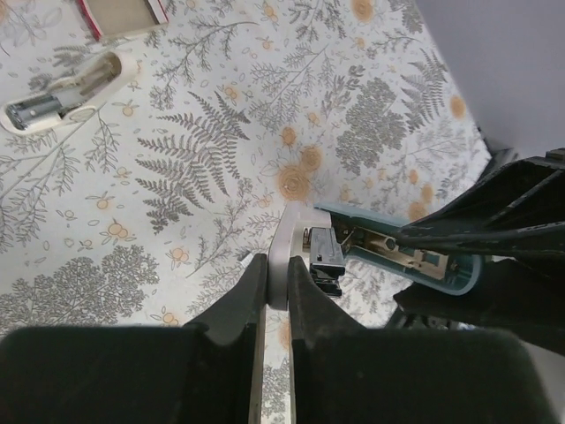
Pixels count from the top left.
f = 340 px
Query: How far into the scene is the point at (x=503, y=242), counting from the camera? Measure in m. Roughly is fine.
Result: 0.14 meters
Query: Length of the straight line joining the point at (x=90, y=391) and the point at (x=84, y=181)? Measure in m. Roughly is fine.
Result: 0.31 meters
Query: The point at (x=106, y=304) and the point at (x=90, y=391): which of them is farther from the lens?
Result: The point at (x=106, y=304)
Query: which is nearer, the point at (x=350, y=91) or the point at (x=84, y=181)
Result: The point at (x=84, y=181)
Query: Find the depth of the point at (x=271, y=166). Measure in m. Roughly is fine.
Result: 0.39 meters
